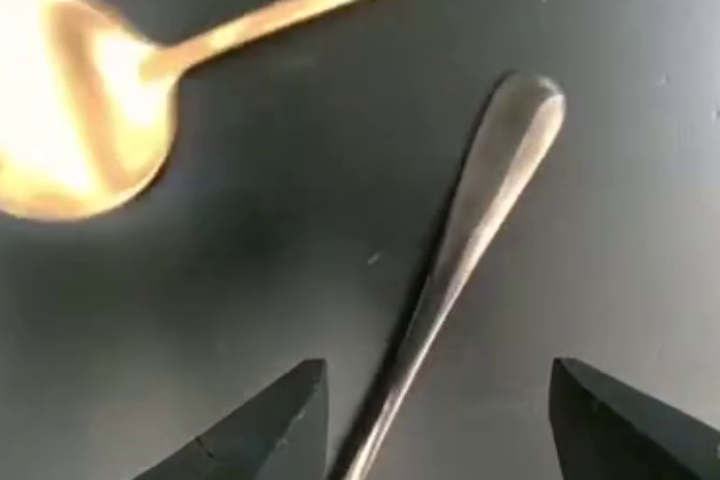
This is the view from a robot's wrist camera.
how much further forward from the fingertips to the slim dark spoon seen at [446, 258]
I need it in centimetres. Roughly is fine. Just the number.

5

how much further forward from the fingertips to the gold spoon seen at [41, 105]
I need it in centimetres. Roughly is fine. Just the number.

3

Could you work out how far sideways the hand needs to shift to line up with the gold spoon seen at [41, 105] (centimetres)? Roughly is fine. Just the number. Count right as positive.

-8

